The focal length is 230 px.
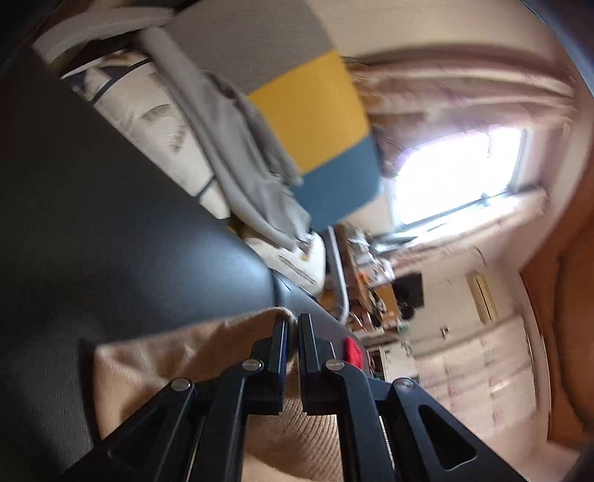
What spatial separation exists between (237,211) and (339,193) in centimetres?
58.8

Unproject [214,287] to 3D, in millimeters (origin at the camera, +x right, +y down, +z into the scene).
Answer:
(-88, 33, 247)

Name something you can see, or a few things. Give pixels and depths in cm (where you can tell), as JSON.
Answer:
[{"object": "beige knit sweater", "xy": [177, 356], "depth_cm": 14.8}, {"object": "bright window", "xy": [456, 174]}, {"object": "grey garment", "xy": [237, 147], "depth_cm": 52.1}, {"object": "printed white cushion", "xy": [149, 122], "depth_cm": 31.2}]

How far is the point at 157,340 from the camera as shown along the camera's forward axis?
0.493 feet

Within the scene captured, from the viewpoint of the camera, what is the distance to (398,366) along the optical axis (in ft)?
8.724

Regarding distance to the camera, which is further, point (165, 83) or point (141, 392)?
point (165, 83)

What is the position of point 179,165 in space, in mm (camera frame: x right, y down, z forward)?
(-226, -187, 392)

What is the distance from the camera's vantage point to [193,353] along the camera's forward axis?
15.7 centimetres

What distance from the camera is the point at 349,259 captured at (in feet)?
4.814

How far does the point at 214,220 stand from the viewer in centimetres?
28.8

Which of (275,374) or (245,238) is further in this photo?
(245,238)

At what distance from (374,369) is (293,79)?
3145mm

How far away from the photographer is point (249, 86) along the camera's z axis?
0.537 metres

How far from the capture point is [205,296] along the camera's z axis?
0.230 meters

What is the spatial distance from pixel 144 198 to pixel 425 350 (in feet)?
11.783

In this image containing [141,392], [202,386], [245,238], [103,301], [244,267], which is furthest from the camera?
[245,238]

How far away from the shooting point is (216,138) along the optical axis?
45.9cm

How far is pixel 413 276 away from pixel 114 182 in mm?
2838
